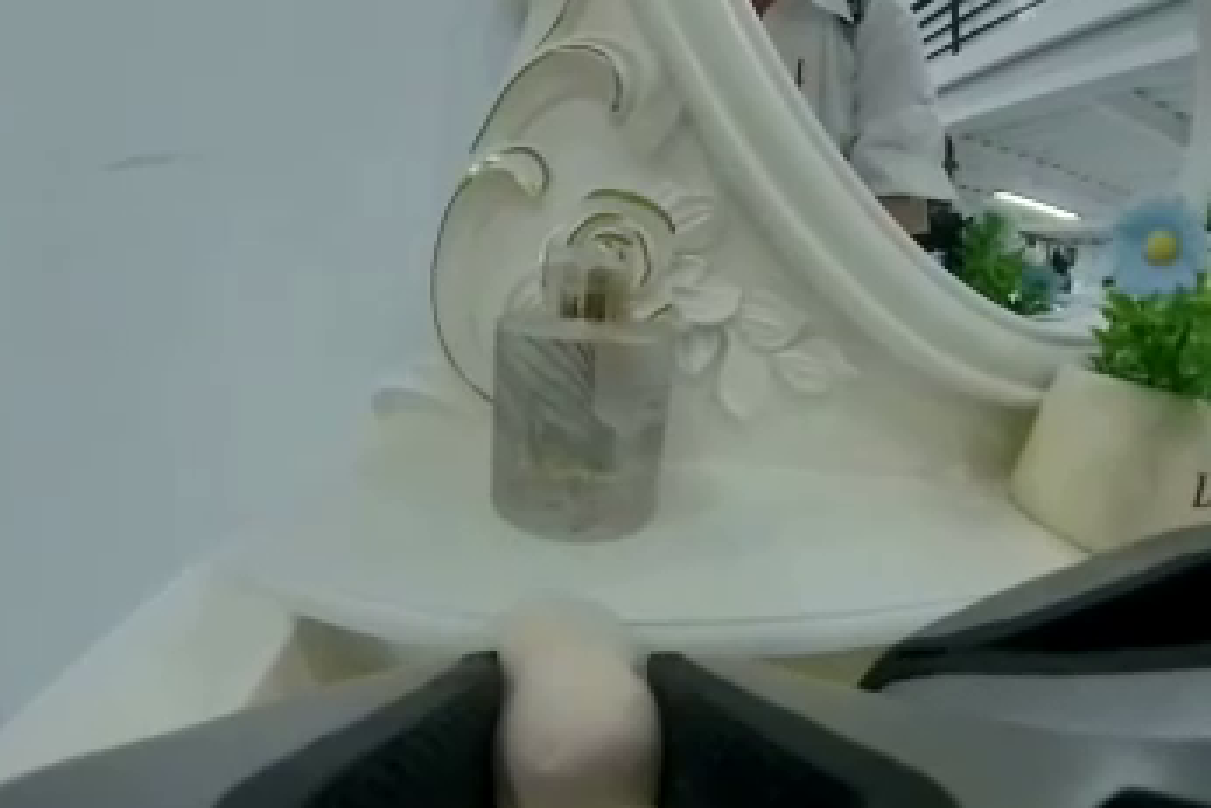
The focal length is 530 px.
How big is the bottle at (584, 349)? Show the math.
Actual span: about 10.5 cm
Endpoints: (584, 246), (584, 540)
Span in the image = 540 - 246 = 294 px
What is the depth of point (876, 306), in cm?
23.6
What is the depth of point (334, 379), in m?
0.304
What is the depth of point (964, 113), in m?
3.366
